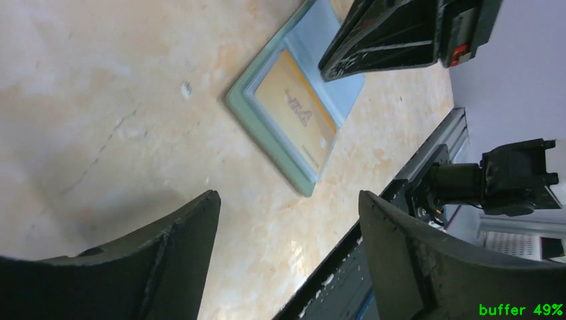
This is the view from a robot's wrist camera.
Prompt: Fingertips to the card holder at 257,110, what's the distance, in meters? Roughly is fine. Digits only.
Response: 0.07

